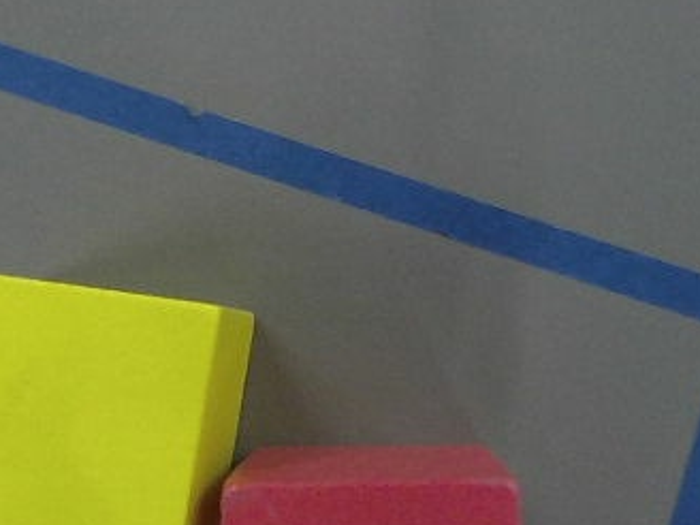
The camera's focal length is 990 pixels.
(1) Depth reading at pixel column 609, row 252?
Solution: 21.1 centimeters
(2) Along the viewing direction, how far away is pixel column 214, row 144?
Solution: 21.6 centimeters
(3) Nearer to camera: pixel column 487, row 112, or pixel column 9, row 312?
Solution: pixel column 9, row 312
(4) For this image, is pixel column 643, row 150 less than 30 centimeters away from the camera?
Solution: yes
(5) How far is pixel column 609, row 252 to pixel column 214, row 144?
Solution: 8.9 centimeters
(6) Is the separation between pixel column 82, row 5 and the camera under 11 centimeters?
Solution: no
